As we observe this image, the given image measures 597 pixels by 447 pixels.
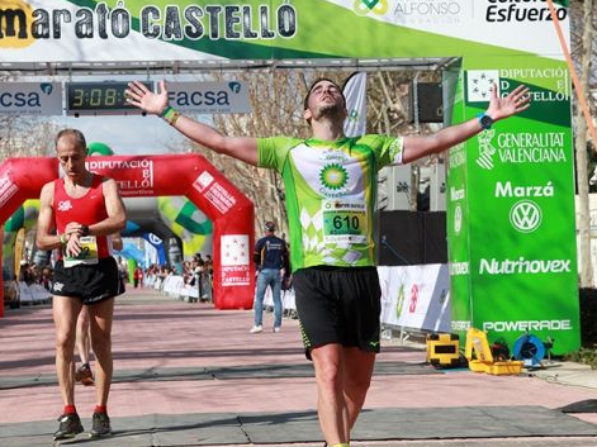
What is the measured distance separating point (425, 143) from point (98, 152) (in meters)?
39.8

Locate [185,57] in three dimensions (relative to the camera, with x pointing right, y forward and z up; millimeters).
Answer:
(-1243, 14953, 1830)

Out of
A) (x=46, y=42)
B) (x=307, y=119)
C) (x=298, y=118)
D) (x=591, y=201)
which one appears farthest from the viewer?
(x=298, y=118)

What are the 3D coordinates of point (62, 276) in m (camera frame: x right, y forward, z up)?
(-1.56, 9.01, -0.35)

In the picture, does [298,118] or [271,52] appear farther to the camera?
[298,118]

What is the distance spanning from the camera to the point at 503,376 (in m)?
13.4

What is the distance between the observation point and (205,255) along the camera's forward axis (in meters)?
56.6

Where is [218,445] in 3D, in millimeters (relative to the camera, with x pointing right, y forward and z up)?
(-500, 8521, -1389)

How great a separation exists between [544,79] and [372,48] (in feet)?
6.42

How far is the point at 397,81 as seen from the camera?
123ft

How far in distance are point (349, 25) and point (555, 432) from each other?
7.19m

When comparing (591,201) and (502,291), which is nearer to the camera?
(502,291)

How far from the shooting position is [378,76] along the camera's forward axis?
37.9 metres

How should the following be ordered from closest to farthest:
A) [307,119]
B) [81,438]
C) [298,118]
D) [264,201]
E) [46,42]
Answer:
[307,119], [81,438], [46,42], [298,118], [264,201]

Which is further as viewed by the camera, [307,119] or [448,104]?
[448,104]

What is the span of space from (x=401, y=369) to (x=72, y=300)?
5.92 metres

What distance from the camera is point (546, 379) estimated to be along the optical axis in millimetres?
13067

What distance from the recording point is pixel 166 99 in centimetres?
719

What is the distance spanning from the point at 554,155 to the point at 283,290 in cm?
1761

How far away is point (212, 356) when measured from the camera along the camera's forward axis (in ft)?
57.2

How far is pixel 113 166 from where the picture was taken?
36843mm

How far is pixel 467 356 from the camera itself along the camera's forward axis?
14.3m

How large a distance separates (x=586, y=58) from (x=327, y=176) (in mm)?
16786
